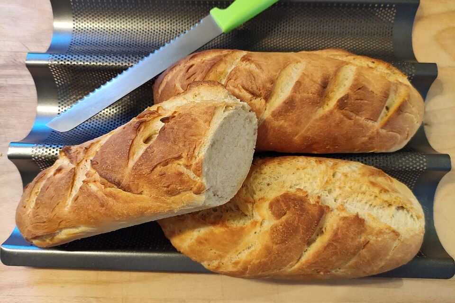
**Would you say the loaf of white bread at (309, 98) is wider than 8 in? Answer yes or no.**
No.

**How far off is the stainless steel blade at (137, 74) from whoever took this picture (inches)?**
13.6 in.

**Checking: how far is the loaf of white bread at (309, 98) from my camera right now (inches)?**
12.3 in.

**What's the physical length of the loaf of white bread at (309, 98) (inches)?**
8.6 in.

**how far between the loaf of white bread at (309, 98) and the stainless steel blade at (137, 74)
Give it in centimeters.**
15.4 cm.

